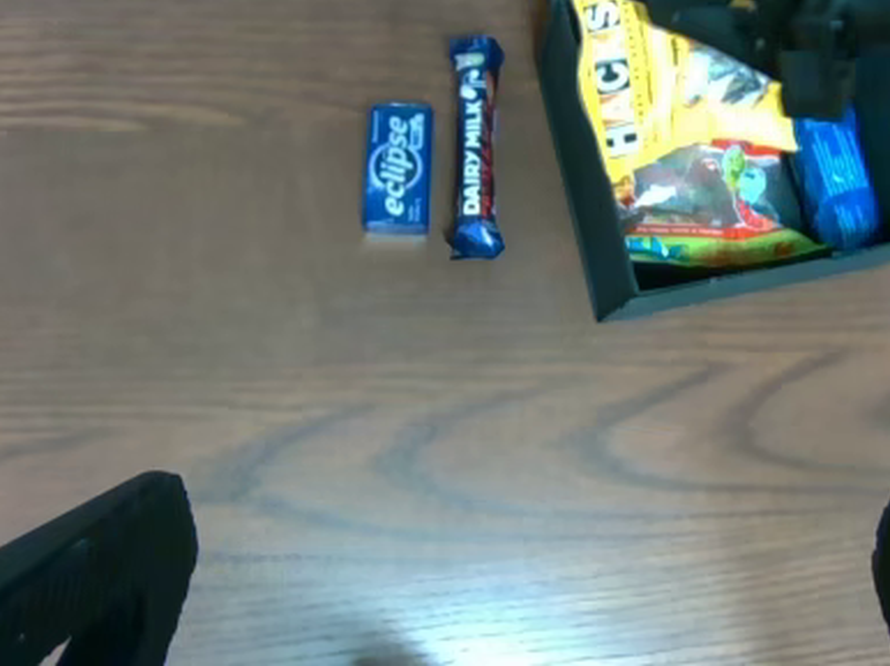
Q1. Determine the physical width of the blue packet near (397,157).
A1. 3.7 centimeters

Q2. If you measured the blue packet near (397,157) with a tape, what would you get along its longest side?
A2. 8.2 centimeters

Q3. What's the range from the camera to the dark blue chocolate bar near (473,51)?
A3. 47.3 centimeters

